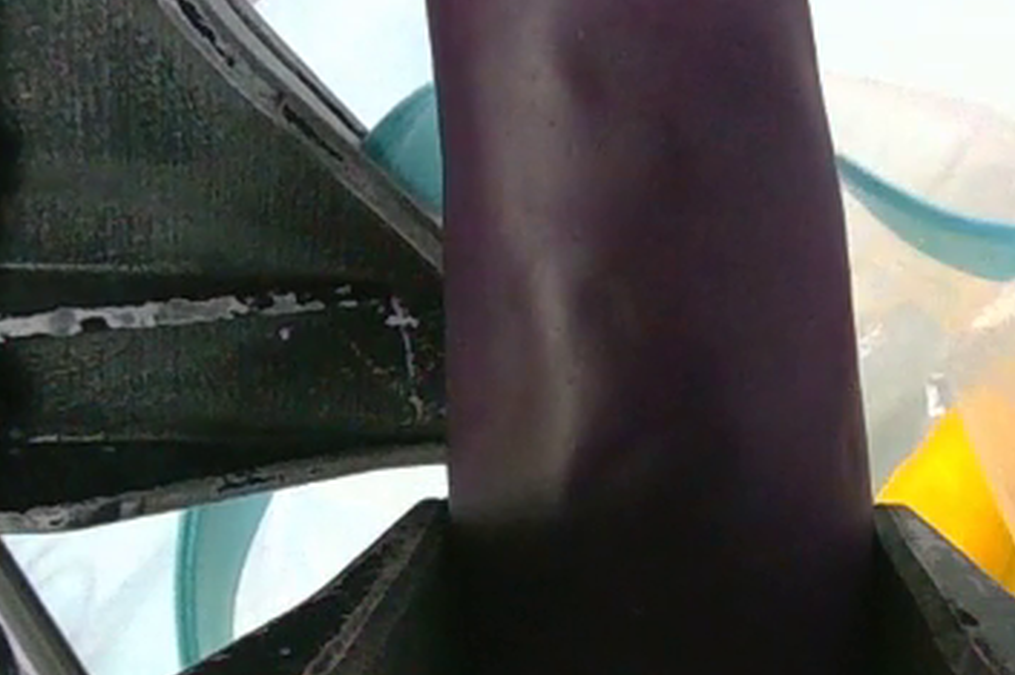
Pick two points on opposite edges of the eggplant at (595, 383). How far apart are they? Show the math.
Physical size ≈ 4.1 cm
Endpoints: (449, 392), (854, 369)
Apparent size = sqrt((854 - 449)^2 + (392 - 369)^2) = 406 px
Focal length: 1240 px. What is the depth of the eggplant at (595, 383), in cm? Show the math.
Depth = focal length * physical size / apparent size = 1240 * 4.1 / 406 = 12.5 cm
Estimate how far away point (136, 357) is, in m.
0.141
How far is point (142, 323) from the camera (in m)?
0.140
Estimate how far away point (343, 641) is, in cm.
9.9
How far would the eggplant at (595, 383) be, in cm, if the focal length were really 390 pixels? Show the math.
Depth = focal length * physical size / apparent size = 390 * 4.1 / 406 = 3.9 cm
